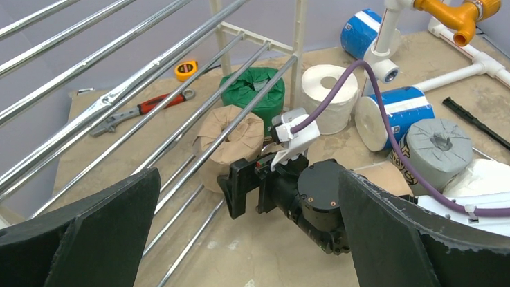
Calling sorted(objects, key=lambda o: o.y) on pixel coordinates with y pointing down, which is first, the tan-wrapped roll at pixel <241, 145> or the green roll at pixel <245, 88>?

The green roll

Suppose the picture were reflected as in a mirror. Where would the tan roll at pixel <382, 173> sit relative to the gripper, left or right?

Left

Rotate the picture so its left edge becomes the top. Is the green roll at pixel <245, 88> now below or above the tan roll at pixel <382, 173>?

Above

